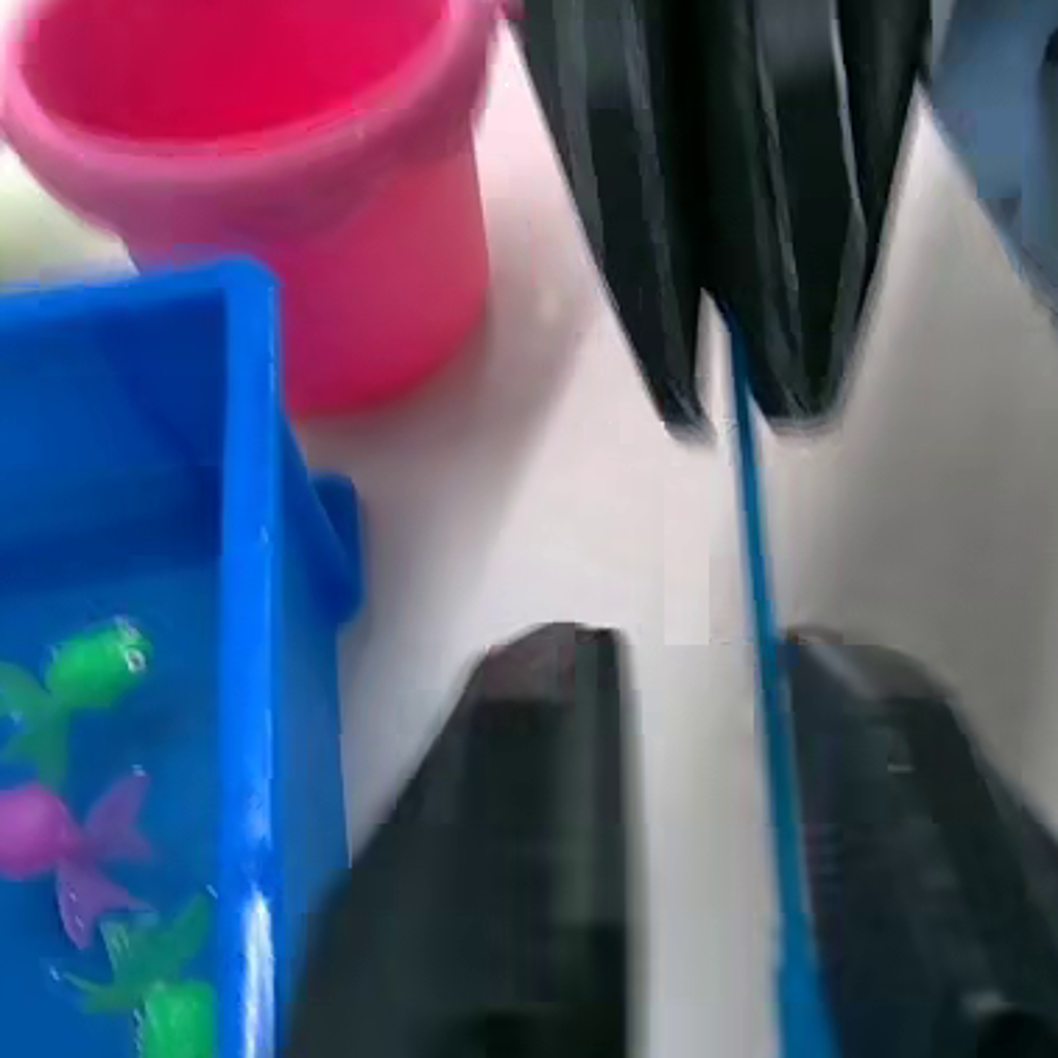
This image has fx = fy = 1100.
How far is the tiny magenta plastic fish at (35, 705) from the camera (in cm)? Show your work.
True span: about 3.1 cm
Edge pixels: (0, 754), (95, 627)
Span in pixels = sqrt((95 - 0)^2 + (754 - 627)^2) = 159 px
Depth = focal length * true span / span in pixels = 1100 * 3.1 / 159 = 21.4 cm
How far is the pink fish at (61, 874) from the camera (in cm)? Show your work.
True span: about 2.9 cm
Edge pixels: (51, 791), (70, 940)
Span in pixels = sqrt((70 - 51)^2 + (940 - 791)^2) = 150 px
Depth = focal length * true span / span in pixels = 1100 * 2.9 / 150 = 21.3 cm
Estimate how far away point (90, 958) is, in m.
0.198
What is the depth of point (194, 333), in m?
0.216
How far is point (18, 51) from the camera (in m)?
0.246
